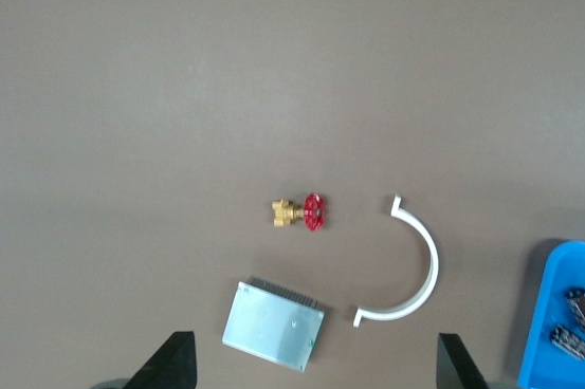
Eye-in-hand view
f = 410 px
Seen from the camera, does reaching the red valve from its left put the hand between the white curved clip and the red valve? no
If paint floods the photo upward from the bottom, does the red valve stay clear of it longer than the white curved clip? yes
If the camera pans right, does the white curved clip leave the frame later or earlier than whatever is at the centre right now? later
